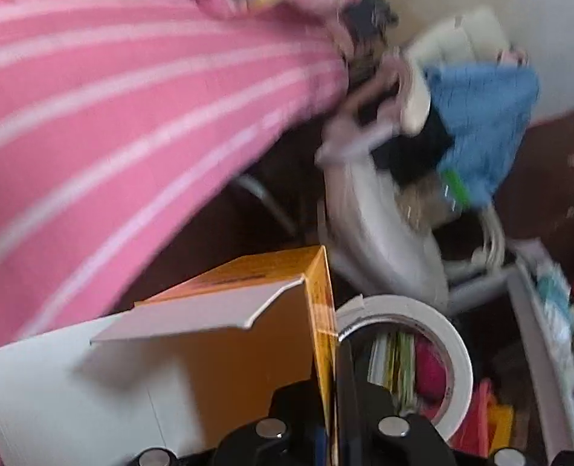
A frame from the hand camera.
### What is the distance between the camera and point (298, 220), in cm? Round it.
about 122 cm

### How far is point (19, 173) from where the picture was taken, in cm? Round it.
about 20 cm

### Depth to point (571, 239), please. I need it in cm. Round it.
about 90 cm

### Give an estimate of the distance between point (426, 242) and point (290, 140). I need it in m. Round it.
about 0.62 m

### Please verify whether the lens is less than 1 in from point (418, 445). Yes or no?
no

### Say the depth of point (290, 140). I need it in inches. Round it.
about 52 in

